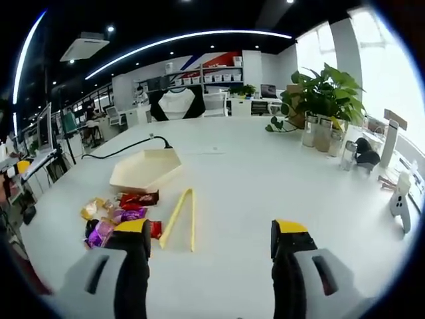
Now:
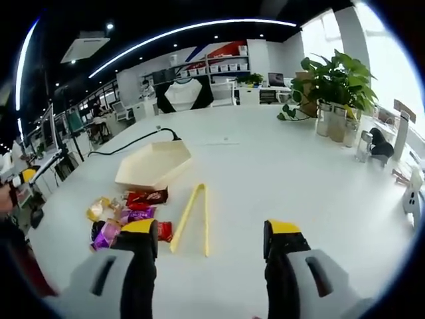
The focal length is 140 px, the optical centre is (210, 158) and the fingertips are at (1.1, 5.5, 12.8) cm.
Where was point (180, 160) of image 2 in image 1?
[171, 167]
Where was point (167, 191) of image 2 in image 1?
[158, 194]
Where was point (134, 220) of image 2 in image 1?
[127, 219]
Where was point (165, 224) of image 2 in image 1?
[155, 223]
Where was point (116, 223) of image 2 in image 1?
[110, 222]
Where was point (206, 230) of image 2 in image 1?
[192, 229]
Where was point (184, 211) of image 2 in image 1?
[173, 212]
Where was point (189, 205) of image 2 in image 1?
[178, 207]
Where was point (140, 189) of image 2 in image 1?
[133, 192]
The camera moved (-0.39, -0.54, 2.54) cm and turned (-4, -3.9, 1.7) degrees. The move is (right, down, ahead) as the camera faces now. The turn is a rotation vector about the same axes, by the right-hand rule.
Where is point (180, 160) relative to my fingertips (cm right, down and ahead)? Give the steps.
Match in image 1: (171, 167)
Lens distortion: small
Without the rotation = (171, 167) rotated by (4, 3.9, -1.7) degrees = (181, 158)
Shift in y = 158 - 160 = -2 px, too small to triangulate
Depth by eye ≈ 34.8 cm
Right of the camera = (x - centre x) * depth / focal length = (180 - 210) * 34.8 / 140 = -7.5 cm
Down from the camera = (y - centre y) * depth / focal length = (160 - 158) * 34.8 / 140 = 0.5 cm
From the fingertips = (right, down, depth) - fingertips = (-7.5, 0.5, 34.8) - (1.1, 5.5, 12.8) = (-8.6, -5.0, 22.0) cm
Would closing now pinch that exact spot? no
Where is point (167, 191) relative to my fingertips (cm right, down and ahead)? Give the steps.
Match in image 1: (158, 194)
Lens distortion: small
Without the rotation = (158, 194) rotated by (4, 3.9, -1.7) degrees = (170, 184)
Shift in y = 184 - 191 = -7 px, too small to triangulate
Depth by eye ≈ 25.3 cm
Right of the camera ≈ -8.3 cm
Down from the camera ≈ 6.3 cm
From the fingertips = (right, down, depth) - fingertips = (-8.3, 6.3, 25.3) - (1.1, 5.5, 12.8) = (-9.4, 0.8, 12.5) cm
Would closing now pinch that exact spot? no
